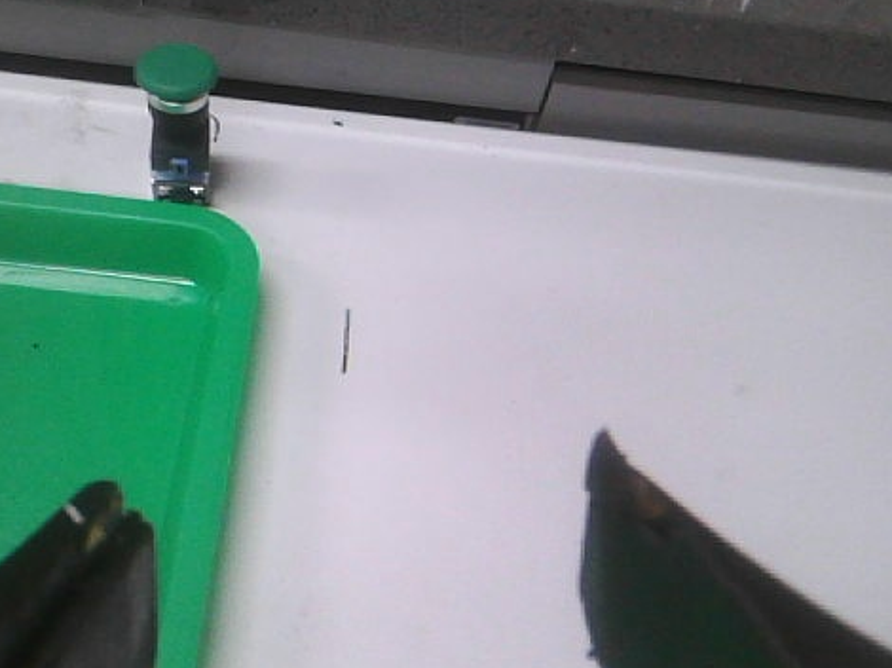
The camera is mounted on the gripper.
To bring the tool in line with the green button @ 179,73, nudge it left.
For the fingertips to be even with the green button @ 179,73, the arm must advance 0.346 meters.
